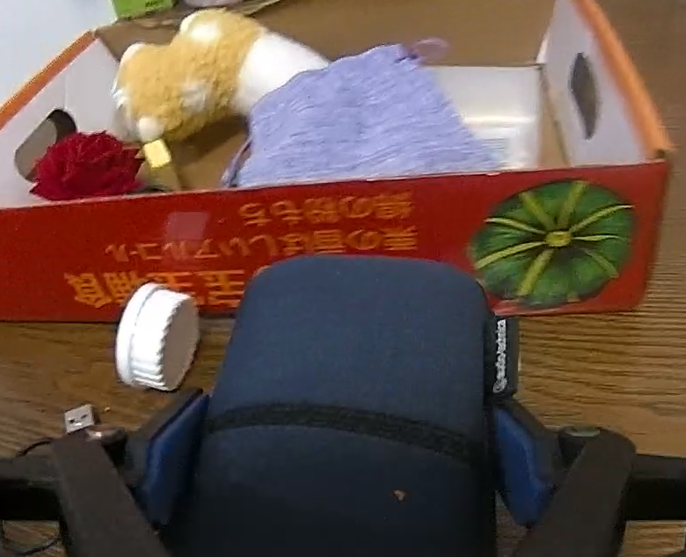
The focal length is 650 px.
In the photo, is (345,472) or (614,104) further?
(614,104)

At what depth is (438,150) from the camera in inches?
10.33

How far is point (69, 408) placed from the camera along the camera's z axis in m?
0.257

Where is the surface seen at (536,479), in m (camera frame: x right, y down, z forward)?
(0.029, 0.030, 0.091)

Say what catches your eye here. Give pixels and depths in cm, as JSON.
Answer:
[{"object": "navy blue zip case", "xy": [350, 365], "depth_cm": 11.9}, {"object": "orange cardboard box", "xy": [35, 260], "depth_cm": 26.4}]

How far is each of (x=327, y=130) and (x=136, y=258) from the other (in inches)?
4.00

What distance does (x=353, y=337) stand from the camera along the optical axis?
124mm

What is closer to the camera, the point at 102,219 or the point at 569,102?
the point at 102,219

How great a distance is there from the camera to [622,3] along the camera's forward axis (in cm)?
48.9

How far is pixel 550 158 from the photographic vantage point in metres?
0.330

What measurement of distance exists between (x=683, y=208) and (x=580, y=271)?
0.325 feet

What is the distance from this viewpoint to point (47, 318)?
0.969 feet

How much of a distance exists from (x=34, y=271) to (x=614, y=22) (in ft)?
1.463

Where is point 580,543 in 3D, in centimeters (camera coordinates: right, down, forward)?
(2.6, 3.0, 6.5)

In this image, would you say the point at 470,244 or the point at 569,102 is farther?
the point at 569,102

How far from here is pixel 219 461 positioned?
110 mm

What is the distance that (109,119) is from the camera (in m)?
0.419
